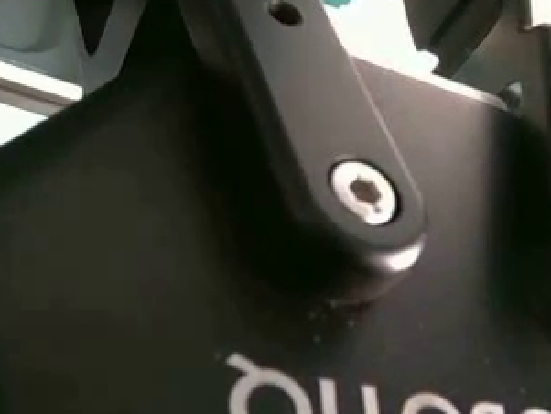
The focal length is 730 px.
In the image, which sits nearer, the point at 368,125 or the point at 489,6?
the point at 368,125

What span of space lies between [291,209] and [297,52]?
0.078 ft

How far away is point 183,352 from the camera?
0.07 metres

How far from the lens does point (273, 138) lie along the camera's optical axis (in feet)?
0.25

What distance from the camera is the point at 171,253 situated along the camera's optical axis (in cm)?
7.3

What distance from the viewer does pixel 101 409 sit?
0.06 m

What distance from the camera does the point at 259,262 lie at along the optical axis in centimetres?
7.6

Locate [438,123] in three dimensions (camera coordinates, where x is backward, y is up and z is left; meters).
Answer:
(-0.100, 0.012, -0.023)

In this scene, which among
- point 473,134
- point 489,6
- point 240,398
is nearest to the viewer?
point 240,398

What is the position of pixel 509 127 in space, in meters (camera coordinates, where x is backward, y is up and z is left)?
(-0.106, 0.012, -0.035)

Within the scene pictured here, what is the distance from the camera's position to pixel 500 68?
12.3 cm

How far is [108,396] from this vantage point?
0.06m

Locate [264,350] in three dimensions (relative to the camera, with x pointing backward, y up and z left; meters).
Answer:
(-0.070, -0.014, 0.001)

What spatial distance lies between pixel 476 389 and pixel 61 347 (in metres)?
0.04

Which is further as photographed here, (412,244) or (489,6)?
(489,6)

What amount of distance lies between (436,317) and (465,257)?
0.034ft

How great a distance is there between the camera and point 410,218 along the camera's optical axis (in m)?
0.08

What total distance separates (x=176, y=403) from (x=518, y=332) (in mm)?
41

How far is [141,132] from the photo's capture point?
8.2 centimetres

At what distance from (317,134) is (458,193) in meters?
0.02

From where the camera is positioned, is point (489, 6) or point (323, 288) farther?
point (489, 6)

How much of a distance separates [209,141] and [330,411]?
0.110ft

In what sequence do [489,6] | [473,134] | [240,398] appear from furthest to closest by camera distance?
1. [489,6]
2. [473,134]
3. [240,398]
